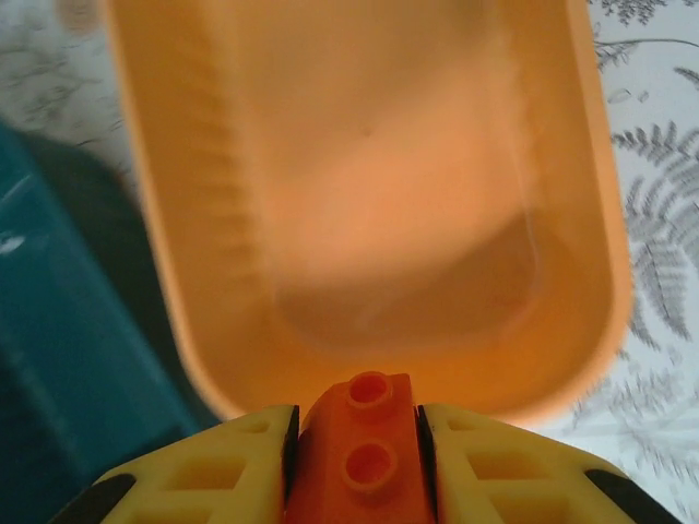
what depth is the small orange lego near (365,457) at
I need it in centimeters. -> 8.1 centimeters.
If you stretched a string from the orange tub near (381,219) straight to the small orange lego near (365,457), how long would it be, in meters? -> 0.141 meters.
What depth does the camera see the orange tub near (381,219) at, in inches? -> 8.2 inches.
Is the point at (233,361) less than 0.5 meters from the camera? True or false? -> True.
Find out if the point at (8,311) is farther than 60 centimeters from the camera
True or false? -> False.
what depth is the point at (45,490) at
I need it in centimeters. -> 25.6 centimeters.
